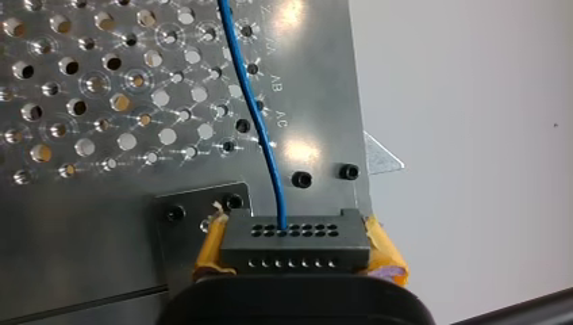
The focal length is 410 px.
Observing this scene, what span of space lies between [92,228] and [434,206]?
233 mm

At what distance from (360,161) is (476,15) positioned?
15.4 cm

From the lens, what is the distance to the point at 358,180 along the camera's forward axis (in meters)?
0.24

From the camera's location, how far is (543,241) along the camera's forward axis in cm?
33.7

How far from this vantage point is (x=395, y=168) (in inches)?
10.63

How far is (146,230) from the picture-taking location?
0.21 metres

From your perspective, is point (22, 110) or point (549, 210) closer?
point (22, 110)

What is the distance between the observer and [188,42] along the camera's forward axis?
0.703 feet

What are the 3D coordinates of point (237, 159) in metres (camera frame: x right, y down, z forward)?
(-0.028, -0.008, 0.226)

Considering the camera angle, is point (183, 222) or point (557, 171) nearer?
point (183, 222)

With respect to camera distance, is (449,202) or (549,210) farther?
(549,210)

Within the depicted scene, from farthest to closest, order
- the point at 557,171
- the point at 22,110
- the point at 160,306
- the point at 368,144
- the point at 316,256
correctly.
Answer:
the point at 557,171
the point at 368,144
the point at 160,306
the point at 22,110
the point at 316,256

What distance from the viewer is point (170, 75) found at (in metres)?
0.21

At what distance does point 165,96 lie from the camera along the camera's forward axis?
0.699ft

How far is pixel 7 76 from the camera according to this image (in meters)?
0.19

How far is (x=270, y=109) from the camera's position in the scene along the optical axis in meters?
0.23

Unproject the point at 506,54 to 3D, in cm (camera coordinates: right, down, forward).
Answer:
(16.5, -9.0, 31.0)

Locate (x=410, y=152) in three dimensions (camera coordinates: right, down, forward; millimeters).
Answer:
(89, -16, 298)

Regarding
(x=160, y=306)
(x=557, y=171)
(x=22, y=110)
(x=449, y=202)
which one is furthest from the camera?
(x=557, y=171)

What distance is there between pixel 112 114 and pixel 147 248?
0.235ft

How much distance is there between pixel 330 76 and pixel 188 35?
8.2 centimetres

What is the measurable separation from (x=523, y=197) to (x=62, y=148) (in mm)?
327

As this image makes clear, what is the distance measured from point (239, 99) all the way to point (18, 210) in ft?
0.40
